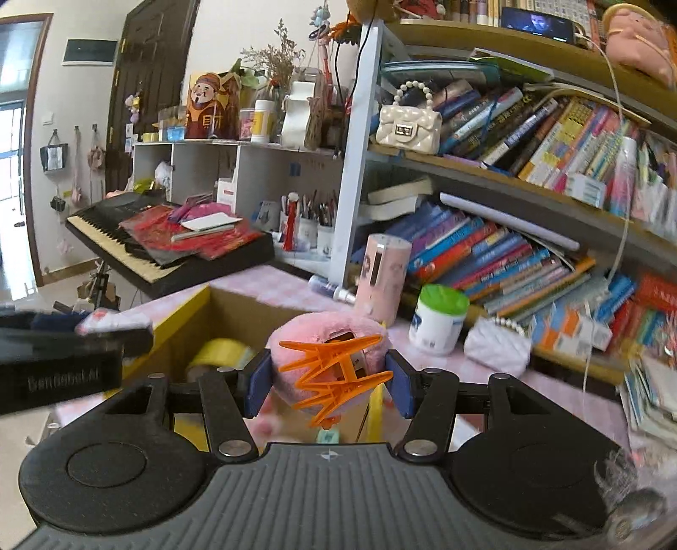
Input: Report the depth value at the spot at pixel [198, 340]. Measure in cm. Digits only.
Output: 38.9
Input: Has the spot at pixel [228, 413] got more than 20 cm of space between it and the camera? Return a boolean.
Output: false
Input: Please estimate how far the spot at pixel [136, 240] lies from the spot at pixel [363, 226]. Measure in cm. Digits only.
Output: 56.5
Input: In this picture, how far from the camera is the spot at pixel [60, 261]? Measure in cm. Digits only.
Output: 187.0
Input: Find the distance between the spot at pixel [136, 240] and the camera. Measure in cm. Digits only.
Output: 69.2
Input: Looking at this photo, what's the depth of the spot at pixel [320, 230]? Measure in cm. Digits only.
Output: 90.2
